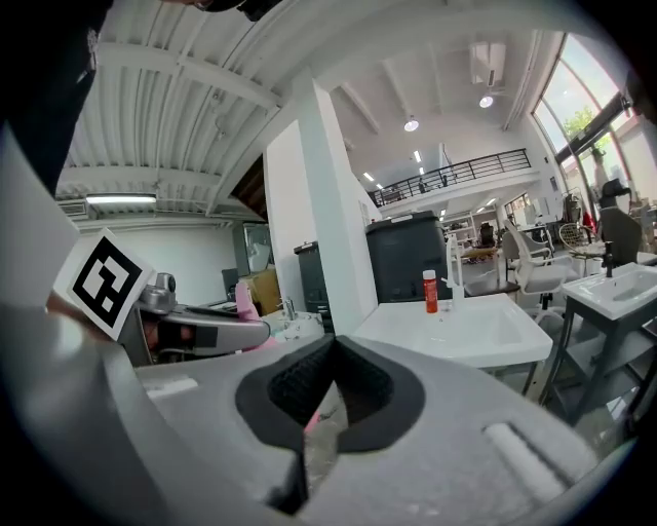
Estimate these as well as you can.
farther object (pixel 343,263 | pixel 410,325): pixel 343,263
which nearer pixel 238,136 or pixel 337,154: pixel 337,154
depth reading for pixel 420,335: 52cm
pixel 420,335 ↔ pixel 307,158 distance: 115cm
nearer item, pixel 215,247 vs pixel 307,158: pixel 307,158
